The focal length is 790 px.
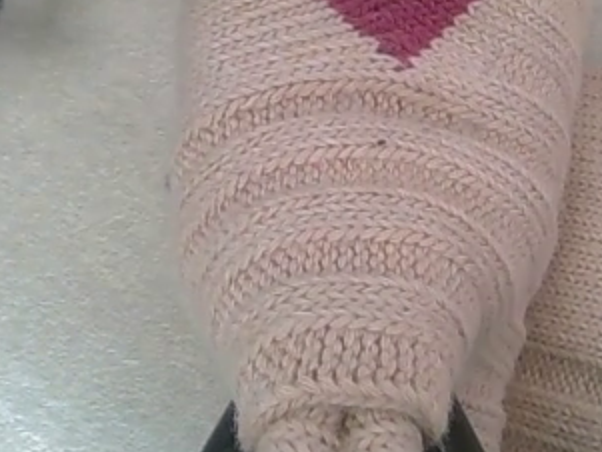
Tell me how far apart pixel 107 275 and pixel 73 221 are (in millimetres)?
11

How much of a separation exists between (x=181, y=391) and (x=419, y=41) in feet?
0.22

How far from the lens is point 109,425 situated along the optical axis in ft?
0.41

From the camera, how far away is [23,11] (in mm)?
145

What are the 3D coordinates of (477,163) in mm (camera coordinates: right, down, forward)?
(19, -7, 84)

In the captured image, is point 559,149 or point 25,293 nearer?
point 559,149

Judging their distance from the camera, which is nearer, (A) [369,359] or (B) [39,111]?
(A) [369,359]

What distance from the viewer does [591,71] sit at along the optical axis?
0.404 ft

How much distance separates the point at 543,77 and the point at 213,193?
0.137 feet

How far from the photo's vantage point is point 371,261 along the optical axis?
0.07 metres

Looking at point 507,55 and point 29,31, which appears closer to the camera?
point 507,55

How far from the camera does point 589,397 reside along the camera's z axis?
106 millimetres

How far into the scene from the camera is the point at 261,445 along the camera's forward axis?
0.07 metres

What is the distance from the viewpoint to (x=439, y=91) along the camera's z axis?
8.4 centimetres

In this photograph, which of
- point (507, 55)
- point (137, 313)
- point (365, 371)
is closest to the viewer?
point (365, 371)

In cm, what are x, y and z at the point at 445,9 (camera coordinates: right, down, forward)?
(1.6, -2.5, 8.7)

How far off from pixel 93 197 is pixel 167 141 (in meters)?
0.01

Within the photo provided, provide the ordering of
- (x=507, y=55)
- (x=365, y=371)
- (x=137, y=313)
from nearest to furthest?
(x=365, y=371) < (x=507, y=55) < (x=137, y=313)

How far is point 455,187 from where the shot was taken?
0.08m

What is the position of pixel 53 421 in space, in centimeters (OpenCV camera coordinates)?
(-3.8, 2.9, 12.5)

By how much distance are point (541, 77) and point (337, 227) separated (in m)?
0.04

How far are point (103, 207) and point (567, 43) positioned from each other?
0.258 feet

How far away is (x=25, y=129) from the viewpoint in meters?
0.14
